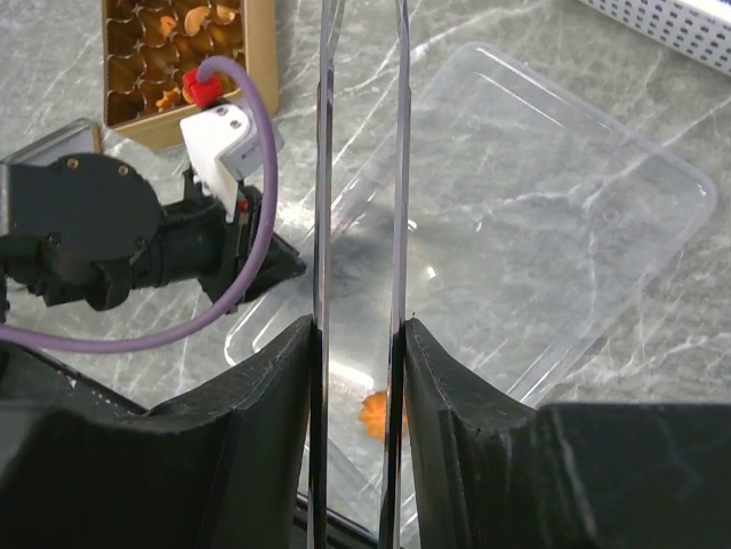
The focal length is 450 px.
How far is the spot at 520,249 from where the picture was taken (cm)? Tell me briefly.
37.8 centimeters or so.
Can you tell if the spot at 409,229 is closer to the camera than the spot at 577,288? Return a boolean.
false
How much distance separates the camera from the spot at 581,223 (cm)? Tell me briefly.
Approximately 36.6 centimeters.
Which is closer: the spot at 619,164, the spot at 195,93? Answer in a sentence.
I'd say the spot at 195,93.
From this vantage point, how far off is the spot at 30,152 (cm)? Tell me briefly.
Somewhere near 59.8 centimeters.
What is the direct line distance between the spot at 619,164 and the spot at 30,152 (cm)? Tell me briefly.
Looks like 70.8 centimeters.
